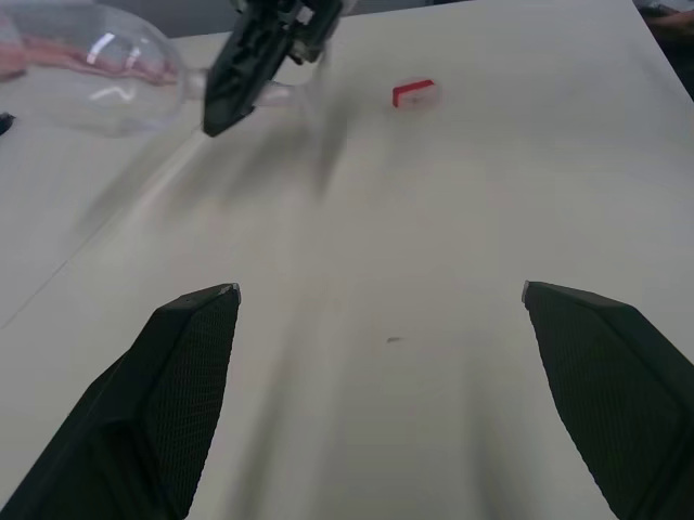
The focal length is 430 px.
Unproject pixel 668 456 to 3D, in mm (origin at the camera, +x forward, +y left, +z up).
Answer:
(60, -46, -28)

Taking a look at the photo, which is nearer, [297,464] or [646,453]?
[646,453]

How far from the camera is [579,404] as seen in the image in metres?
0.079

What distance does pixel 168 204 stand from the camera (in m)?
0.314

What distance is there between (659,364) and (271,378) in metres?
0.159

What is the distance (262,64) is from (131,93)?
2.90 inches

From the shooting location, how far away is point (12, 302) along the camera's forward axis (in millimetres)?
271

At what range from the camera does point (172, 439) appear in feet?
0.216

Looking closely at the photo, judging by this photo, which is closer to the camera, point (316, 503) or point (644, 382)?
point (644, 382)

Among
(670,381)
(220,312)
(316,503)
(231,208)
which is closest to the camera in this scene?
(670,381)

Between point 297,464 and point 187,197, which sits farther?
point 187,197

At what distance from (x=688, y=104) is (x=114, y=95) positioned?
1.190 ft

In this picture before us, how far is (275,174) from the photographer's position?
0.307m

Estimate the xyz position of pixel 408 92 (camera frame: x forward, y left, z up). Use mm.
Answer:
(348, -49, 141)

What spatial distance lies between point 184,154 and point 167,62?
0.129m

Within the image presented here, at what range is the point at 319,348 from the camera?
0.660 feet

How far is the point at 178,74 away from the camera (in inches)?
9.28

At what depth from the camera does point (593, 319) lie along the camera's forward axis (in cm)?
7.5

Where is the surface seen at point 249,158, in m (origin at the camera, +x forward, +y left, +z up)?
(0.328, 0.075, 0.081)

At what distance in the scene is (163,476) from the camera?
0.063 metres

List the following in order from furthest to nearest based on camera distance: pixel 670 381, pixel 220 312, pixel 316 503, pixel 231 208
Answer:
pixel 231 208 > pixel 316 503 > pixel 220 312 > pixel 670 381

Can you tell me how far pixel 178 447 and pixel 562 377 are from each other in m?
0.072

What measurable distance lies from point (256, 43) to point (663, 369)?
237 mm
